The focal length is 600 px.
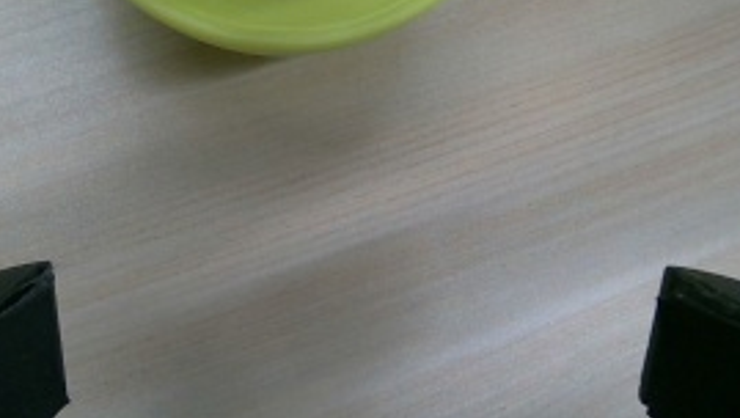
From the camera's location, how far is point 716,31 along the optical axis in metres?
0.171

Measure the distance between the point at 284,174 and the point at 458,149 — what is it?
0.043m

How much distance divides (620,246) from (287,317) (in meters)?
0.085

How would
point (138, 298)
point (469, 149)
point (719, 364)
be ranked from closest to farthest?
point (719, 364), point (138, 298), point (469, 149)

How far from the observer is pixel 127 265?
129 millimetres

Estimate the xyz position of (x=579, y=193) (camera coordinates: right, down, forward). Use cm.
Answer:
(5.1, -0.3, 15.6)

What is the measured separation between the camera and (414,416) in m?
0.139

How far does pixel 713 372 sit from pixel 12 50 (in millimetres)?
145

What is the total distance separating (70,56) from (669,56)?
0.149m

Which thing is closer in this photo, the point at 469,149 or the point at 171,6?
the point at 171,6

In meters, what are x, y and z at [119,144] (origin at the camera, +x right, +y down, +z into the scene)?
(-0.057, -0.015, 0.131)

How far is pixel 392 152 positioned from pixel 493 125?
0.088 feet

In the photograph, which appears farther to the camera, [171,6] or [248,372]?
[248,372]

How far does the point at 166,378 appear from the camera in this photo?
128 mm

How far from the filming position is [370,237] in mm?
142

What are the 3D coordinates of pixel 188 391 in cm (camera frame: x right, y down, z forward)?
(-4.1, 4.1, 12.8)

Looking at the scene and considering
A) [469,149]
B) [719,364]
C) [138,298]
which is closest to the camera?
[719,364]

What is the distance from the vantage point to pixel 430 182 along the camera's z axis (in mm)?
147

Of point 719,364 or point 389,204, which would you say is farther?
point 389,204

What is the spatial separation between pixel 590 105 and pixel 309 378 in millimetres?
97

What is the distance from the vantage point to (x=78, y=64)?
13.1 cm

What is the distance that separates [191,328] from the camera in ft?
0.427

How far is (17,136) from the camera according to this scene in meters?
0.126
